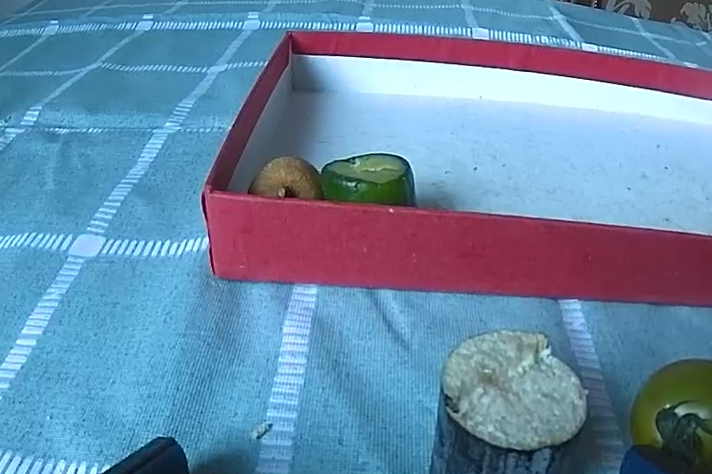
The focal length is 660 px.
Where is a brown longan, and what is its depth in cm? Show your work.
Pixel: (283, 179)
Opposite edges: (256, 175), (319, 180)
Size in pixels = √((319 - 256)² + (180 - 175)²) = 63 px
Real size ≈ 2.2 cm
Depth = focal length × real size / size in pixels = 660 × 2.2 / 63 = 23.0 cm
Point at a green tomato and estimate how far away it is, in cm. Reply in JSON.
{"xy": [692, 412], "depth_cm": 14.6}
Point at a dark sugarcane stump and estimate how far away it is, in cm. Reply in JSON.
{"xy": [506, 431], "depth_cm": 13.6}
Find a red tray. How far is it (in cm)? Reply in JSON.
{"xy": [563, 260], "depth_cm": 20.7}
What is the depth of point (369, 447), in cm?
16.5
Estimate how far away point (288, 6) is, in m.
0.532
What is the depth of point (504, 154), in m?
0.302
